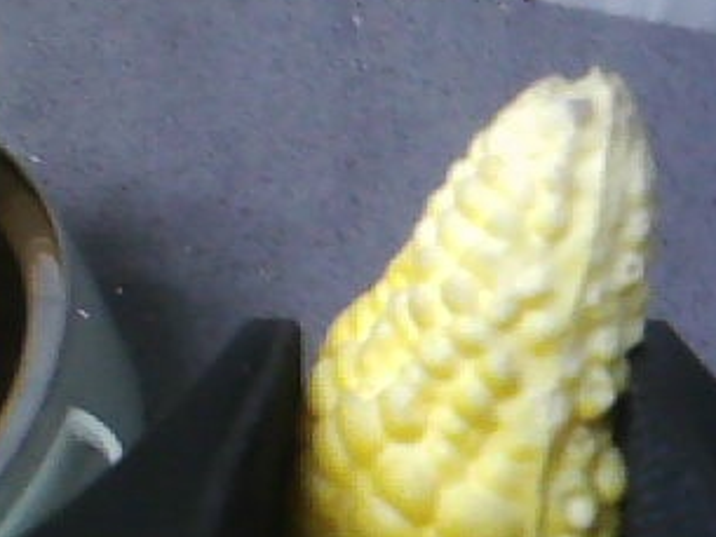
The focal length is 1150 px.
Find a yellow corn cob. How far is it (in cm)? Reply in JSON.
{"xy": [463, 479], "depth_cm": 10.3}
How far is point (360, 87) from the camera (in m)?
0.657
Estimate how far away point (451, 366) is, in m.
0.104
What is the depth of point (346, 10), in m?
0.705
